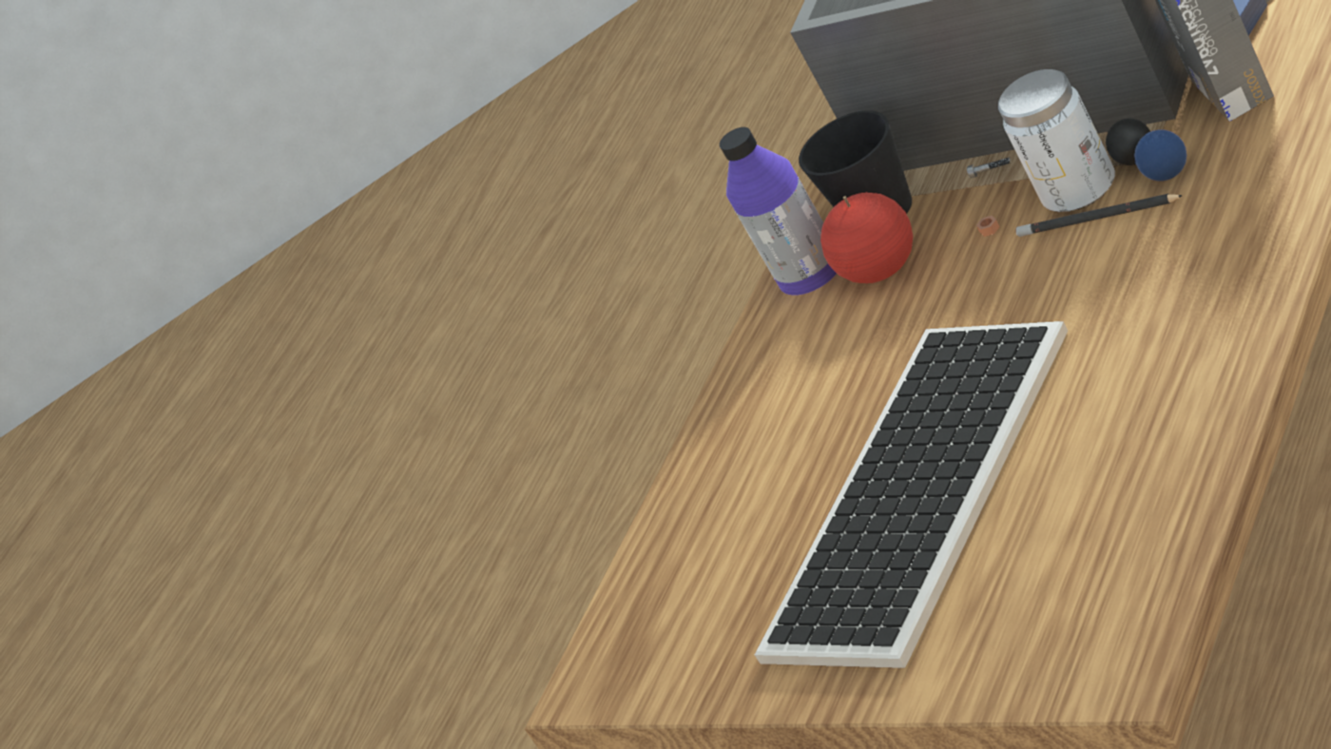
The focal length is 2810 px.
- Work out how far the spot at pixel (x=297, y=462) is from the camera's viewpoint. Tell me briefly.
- 438 cm or so.
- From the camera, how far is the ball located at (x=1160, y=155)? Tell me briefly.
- Looks like 232 cm.
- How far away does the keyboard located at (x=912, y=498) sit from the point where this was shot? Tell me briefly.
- It's roughly 216 cm from the lens.
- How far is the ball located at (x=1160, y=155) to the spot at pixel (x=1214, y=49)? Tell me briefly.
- approx 10 cm
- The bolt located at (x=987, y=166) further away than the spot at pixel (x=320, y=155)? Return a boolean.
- false
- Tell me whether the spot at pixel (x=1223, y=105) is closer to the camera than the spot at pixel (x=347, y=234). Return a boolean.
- true
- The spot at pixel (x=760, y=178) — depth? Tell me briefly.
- I'd say 241 cm.
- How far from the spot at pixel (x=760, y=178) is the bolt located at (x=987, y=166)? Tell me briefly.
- Estimated: 21 cm.
